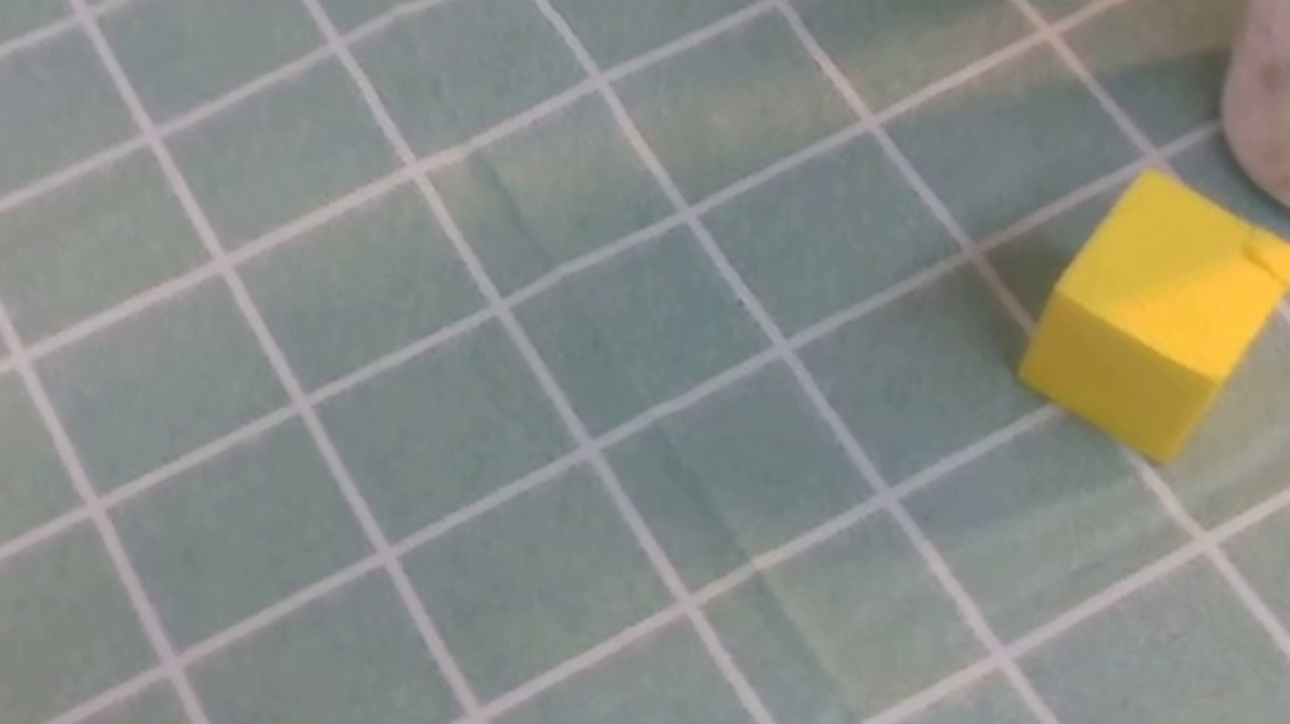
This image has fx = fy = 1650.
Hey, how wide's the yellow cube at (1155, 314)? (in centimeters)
3.6
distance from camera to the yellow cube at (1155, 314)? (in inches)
12.3
